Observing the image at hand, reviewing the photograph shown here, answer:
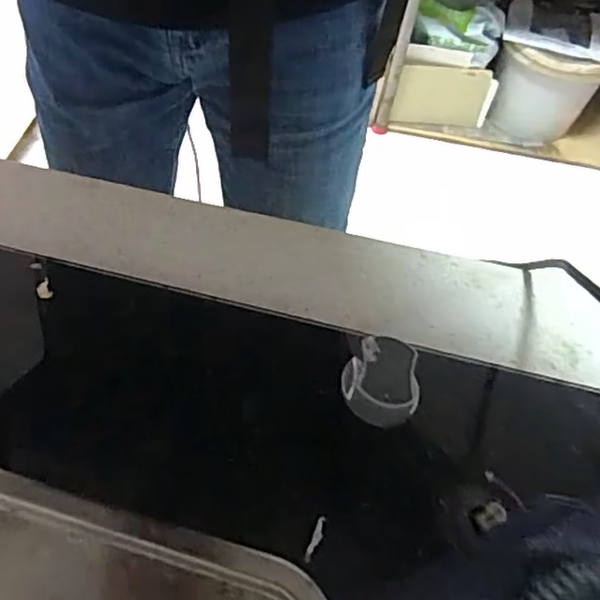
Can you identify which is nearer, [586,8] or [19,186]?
[19,186]

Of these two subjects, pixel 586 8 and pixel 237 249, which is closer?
pixel 237 249

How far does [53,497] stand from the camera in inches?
11.47

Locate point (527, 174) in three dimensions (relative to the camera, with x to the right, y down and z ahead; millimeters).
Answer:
(638, -370, 1864)

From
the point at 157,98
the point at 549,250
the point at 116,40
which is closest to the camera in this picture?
the point at 116,40

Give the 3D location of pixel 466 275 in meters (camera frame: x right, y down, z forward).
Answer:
(0.096, -0.017, 0.395)

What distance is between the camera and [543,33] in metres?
1.414

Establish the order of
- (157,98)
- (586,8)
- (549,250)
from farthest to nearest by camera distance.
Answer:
(549,250) → (586,8) → (157,98)

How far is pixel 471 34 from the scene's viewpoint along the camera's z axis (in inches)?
55.93

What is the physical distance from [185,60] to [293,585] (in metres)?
0.377

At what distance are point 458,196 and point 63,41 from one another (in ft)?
5.559

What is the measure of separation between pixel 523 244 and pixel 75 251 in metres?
1.701

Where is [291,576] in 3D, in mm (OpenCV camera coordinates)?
(-6, 112, 287)

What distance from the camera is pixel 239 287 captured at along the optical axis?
373 millimetres

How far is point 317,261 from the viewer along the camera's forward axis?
0.390 m

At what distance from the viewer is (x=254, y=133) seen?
489 millimetres

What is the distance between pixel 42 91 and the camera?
0.518 metres

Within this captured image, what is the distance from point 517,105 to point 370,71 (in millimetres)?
1135

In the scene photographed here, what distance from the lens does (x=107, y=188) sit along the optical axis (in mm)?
398

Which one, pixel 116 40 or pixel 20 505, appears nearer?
pixel 20 505

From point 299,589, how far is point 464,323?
0.168 meters

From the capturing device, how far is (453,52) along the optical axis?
147.2cm

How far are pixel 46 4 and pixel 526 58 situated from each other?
124.4 cm
